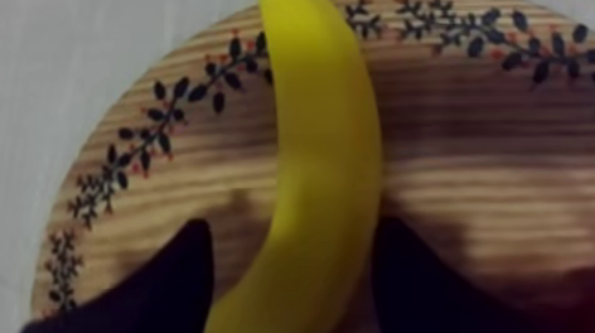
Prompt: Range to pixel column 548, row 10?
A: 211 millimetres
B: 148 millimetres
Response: B

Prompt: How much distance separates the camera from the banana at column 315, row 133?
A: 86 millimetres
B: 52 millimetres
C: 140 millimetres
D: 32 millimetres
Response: C

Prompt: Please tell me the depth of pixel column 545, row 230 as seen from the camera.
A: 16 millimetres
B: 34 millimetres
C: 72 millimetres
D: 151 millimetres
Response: D

